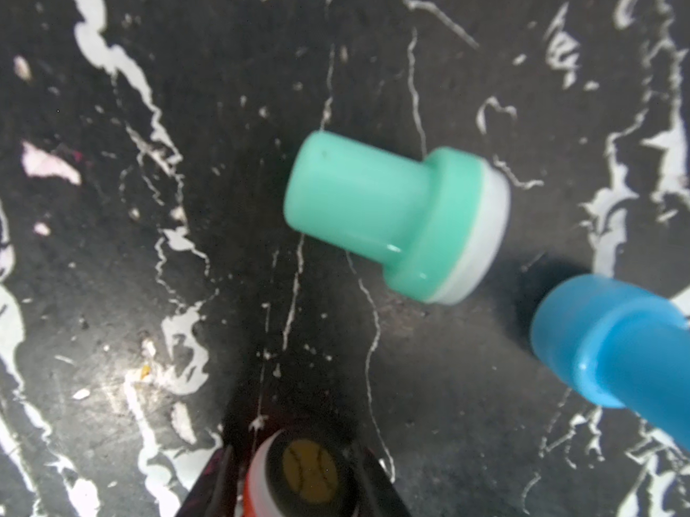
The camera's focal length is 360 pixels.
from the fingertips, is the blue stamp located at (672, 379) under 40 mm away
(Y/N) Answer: N
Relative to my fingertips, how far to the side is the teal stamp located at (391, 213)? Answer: right by 15 mm
